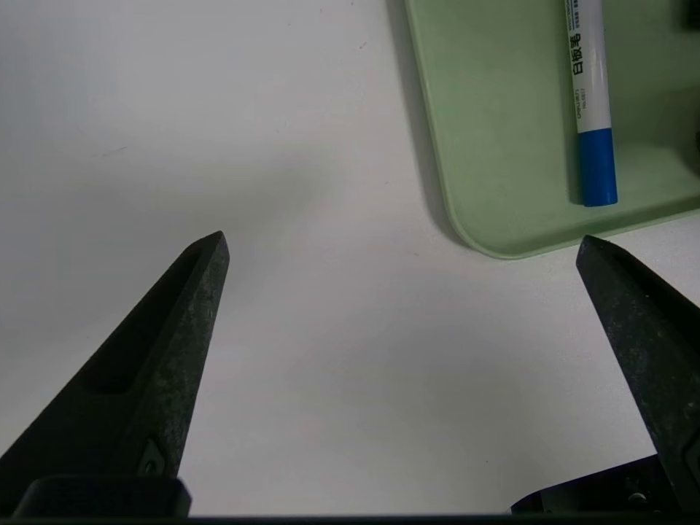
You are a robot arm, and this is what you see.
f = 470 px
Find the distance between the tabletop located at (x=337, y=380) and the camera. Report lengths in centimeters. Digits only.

24.7

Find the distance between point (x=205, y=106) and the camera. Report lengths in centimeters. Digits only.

22.5

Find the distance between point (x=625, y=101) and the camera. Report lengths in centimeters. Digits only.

24.1

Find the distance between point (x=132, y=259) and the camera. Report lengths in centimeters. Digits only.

23.0

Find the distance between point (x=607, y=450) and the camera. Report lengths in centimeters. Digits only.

26.8

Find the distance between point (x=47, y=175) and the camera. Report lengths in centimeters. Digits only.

22.2

